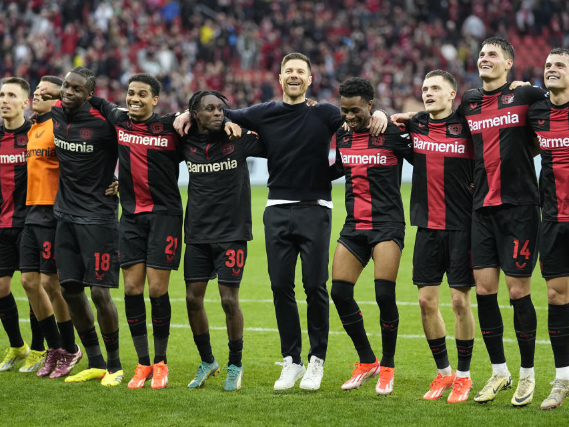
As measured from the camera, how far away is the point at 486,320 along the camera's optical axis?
11.7 meters

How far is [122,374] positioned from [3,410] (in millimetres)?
1984

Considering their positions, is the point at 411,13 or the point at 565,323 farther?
the point at 411,13

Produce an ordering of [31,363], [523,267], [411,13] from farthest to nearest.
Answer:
[411,13]
[31,363]
[523,267]

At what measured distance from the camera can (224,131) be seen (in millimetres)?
12855

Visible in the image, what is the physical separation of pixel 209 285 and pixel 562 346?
12.2 metres

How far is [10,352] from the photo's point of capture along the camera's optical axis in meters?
14.6

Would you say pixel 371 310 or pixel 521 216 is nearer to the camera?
pixel 521 216

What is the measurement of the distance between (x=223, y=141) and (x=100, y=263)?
145 cm

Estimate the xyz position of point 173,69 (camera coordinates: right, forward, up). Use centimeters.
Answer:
(-367, 5525, 474)

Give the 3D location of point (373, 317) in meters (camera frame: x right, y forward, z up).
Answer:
(0.99, 18.60, -1.16)

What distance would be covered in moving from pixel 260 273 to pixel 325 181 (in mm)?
12170

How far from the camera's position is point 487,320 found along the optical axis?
11.7 metres

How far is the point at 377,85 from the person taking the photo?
57.1 m

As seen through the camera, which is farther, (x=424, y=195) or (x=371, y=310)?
(x=371, y=310)

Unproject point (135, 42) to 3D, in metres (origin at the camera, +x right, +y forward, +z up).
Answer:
(-5.10, 57.13, 5.84)

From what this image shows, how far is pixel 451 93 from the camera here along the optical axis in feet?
39.9

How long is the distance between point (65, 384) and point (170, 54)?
141 feet

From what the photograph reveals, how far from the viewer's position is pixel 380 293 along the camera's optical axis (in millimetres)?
12128

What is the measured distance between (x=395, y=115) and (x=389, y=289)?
1.49 metres

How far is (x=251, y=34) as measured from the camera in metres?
58.4

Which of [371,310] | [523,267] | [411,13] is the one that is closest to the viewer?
[523,267]

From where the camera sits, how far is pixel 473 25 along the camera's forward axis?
6042 centimetres
